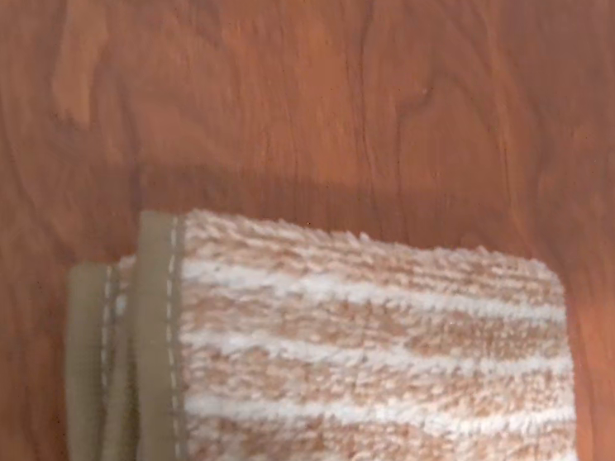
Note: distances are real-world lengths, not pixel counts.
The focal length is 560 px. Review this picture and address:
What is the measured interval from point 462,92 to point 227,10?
0.071 m

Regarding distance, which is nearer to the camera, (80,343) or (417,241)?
(80,343)

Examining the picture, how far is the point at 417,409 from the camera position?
12.5 cm

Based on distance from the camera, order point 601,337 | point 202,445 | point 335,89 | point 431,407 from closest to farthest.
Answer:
point 202,445
point 431,407
point 335,89
point 601,337

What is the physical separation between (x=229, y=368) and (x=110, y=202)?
0.143 feet

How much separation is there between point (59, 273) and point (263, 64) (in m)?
0.065

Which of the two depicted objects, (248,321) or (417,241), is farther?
(417,241)

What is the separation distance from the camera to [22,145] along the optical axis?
125 mm

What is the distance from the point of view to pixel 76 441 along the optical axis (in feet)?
0.378

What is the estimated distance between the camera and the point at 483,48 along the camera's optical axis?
0.579 ft

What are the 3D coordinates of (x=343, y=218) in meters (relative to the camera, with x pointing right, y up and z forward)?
(0.010, 0.002, 0.149)

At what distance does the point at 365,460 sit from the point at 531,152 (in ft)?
0.371

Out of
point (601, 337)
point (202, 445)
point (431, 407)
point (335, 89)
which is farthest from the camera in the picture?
point (601, 337)

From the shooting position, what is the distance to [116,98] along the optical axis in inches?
5.24

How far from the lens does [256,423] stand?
0.110 meters

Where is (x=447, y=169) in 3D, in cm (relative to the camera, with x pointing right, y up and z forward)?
(4.3, 1.6, 16.4)

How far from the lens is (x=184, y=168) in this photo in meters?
0.136

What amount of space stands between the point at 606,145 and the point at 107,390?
178mm

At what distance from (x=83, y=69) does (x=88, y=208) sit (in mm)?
28

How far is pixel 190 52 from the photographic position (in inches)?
5.55

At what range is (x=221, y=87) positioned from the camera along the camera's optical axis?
0.467ft

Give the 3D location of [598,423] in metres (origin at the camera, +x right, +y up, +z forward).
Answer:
(0.101, -0.063, 0.173)

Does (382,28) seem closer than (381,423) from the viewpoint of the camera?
No
